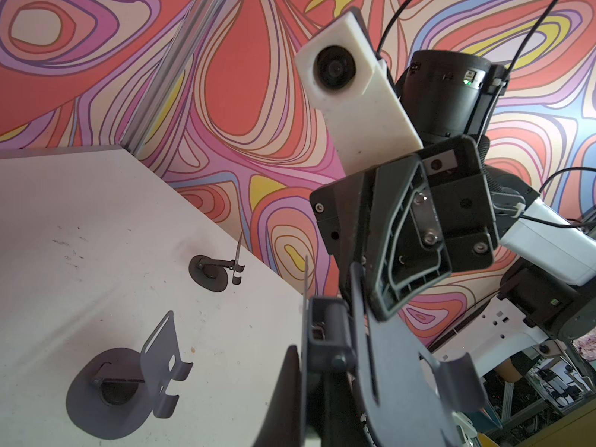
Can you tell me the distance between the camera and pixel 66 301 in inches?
11.78

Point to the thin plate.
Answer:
(386,367)

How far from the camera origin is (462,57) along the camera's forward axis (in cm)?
18.1

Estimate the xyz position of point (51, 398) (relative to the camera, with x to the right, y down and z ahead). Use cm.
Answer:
(-23.0, 15.3, 23.7)

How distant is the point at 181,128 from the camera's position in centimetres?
64.7

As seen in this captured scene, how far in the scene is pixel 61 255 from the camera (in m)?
0.333

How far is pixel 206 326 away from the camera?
1.335 ft

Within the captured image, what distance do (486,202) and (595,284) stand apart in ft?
1.051

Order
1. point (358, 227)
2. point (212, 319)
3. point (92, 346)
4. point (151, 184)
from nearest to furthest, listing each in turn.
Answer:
1. point (358, 227)
2. point (92, 346)
3. point (212, 319)
4. point (151, 184)

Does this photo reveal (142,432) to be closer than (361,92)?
No

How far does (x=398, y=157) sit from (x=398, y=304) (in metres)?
0.091

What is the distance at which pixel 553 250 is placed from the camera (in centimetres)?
29.2

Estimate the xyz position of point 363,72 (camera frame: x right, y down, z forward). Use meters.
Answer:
(0.033, -0.073, 0.127)

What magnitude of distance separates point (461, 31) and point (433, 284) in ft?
2.082

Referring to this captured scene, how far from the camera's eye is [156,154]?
2.208ft

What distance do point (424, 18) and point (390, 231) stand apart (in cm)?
62.6

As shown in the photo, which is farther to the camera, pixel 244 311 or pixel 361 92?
pixel 244 311

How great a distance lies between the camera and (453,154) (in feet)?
0.470
